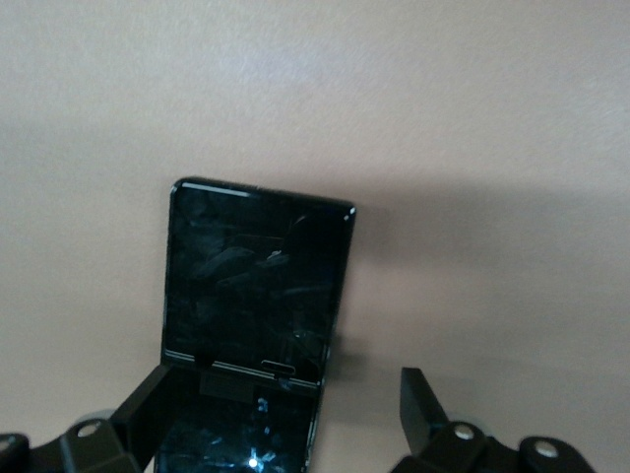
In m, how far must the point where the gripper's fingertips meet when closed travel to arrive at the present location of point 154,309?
0.07

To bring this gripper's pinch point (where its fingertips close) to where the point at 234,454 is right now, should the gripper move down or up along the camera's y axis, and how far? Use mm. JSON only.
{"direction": "down", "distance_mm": 37}

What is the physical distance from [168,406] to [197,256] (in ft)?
0.19

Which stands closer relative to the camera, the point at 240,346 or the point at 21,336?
the point at 240,346

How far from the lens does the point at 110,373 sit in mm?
181

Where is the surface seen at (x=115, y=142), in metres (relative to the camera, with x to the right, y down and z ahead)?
(-0.082, -0.039, 0.153)

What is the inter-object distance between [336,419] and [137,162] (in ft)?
0.47

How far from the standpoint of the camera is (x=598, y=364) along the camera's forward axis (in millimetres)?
162

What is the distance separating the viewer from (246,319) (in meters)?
0.15

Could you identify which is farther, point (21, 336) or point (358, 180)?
point (21, 336)

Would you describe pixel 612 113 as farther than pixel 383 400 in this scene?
No

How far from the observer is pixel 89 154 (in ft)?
0.51

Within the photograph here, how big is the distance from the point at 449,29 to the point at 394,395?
15.2 cm

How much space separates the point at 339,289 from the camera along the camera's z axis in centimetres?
14.9

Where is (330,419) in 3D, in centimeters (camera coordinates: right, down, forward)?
(0.6, 8.5, 17.8)

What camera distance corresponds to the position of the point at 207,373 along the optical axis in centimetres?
16.0

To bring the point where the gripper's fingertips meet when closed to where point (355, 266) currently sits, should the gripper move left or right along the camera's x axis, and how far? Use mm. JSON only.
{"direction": "right", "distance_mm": 27}

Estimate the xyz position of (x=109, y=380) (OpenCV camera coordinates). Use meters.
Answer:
(-0.100, 0.069, 0.182)

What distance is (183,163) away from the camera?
153 millimetres

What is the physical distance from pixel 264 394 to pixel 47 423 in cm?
12.1

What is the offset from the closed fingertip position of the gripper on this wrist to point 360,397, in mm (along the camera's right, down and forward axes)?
(31, 13, 10)

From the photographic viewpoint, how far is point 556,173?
0.14 m

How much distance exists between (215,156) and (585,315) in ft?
0.54

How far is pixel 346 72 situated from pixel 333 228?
5.8 centimetres

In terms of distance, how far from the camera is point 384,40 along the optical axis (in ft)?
0.45
